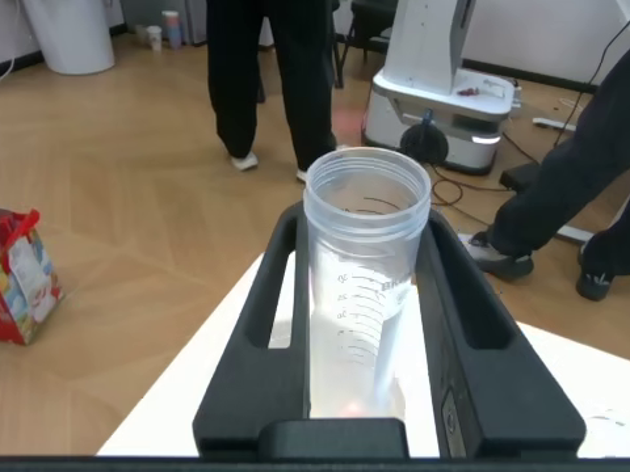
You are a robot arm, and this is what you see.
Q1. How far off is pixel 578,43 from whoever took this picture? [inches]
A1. Approximately 100.8 inches.

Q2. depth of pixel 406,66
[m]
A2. I'd estimate 1.679 metres.

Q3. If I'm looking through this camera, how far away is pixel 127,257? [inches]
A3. Its depth is about 50.6 inches.

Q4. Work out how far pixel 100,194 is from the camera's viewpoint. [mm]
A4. 1519 millimetres.

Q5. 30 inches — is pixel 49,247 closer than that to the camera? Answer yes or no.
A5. no

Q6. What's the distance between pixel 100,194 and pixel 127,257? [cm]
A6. Just about 37.5 centimetres.

